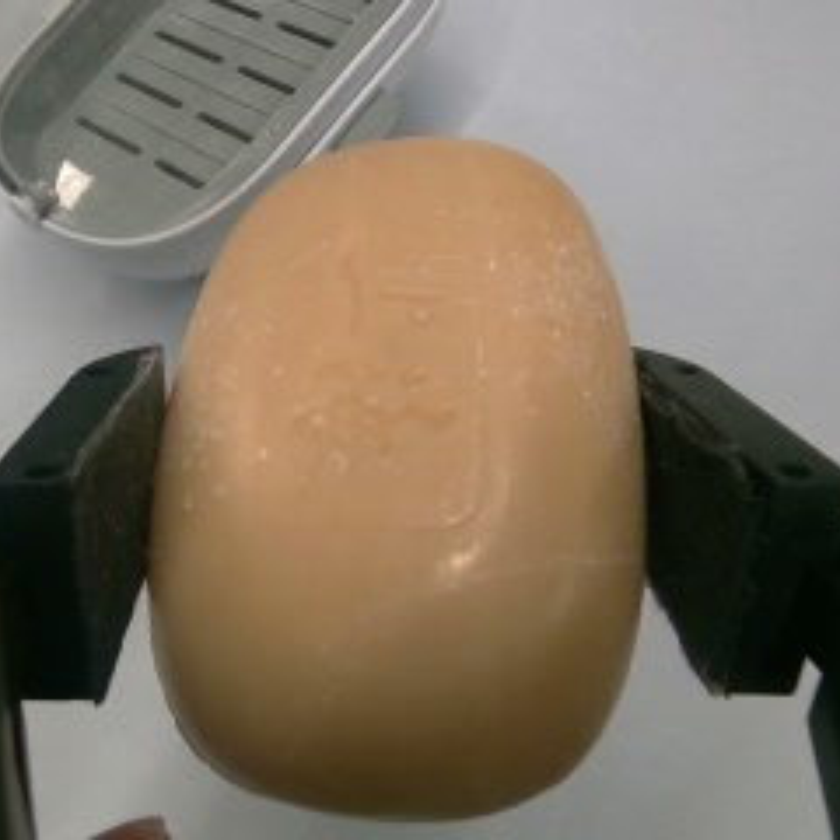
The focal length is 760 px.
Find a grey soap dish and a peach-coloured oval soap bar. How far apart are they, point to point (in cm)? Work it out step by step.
Grey soap dish: pixel (141, 106), depth ~ 19.5 cm
Peach-coloured oval soap bar: pixel (400, 519), depth ~ 7.7 cm
Offset in the image plane ~ 10.7 cm
Depth offset = 19.5 - 7.7 = 11.8 cm
Distance = sqrt(offset in the image plane**2 + depth offset**2) = sqrt(10.7**2 + 11.8**2) = 15.9 cm
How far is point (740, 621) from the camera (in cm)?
7.6
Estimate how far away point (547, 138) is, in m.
0.227
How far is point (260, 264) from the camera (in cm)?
9.6
